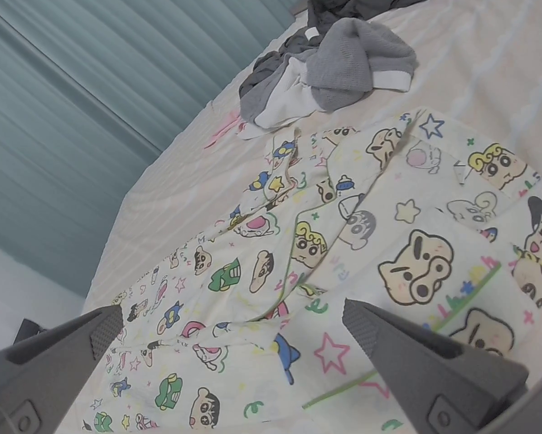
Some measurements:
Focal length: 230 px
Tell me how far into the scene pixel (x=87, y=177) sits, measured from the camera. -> 1.286 m
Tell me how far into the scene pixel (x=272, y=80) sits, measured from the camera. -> 0.407 m
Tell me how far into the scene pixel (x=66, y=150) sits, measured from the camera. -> 1.141 m
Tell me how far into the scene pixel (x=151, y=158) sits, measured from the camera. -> 1.392 m
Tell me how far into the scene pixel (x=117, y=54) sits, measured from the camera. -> 0.978 m
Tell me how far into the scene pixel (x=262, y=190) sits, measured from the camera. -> 0.323 m
